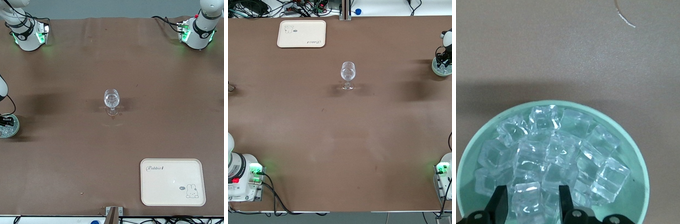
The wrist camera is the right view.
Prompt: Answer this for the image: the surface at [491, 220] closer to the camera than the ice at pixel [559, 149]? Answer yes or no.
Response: Yes.

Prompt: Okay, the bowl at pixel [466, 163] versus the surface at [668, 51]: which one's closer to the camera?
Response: The bowl at pixel [466, 163], by the look of it.

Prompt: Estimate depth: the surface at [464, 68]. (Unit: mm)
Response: Roughly 178 millimeters from the viewpoint.

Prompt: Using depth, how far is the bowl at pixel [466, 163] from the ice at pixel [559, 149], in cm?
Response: 6.7 centimeters

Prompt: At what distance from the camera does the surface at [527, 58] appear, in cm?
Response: It's about 18.0 centimeters away.

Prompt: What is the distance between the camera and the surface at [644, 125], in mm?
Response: Somewhere near 196 millimeters.

